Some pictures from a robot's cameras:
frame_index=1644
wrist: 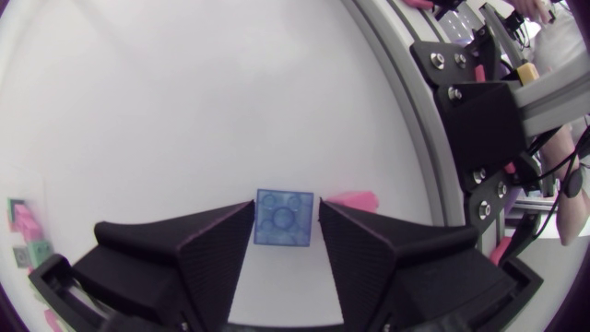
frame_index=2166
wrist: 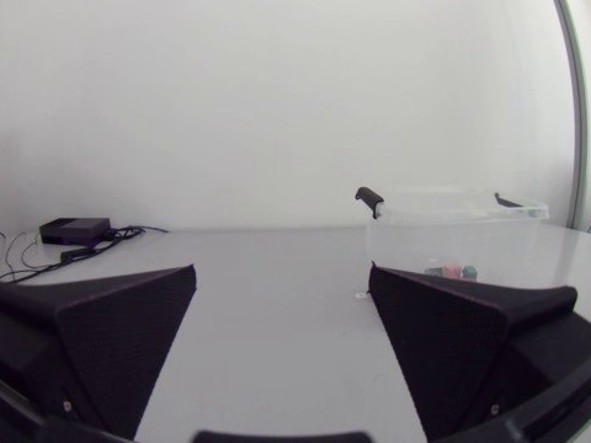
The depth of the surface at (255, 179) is 771 millimeters.
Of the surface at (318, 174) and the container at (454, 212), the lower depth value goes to the container at (454, 212).
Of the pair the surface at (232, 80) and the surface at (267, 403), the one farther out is the surface at (232, 80).
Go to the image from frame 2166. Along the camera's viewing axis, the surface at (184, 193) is 766 millimeters out.
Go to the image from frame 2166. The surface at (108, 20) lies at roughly 576 millimeters from the camera.
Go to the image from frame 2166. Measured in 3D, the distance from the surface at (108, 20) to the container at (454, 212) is 1057 millimeters.
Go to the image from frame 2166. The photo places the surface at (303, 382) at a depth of 277 millimeters.
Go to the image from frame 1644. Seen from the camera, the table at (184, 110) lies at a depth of 138 millimeters.
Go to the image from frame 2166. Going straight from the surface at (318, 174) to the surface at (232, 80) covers 361 millimeters.
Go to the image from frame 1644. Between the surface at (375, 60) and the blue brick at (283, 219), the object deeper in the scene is the surface at (375, 60).
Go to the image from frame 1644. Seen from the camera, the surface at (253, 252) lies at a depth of 126 millimeters.
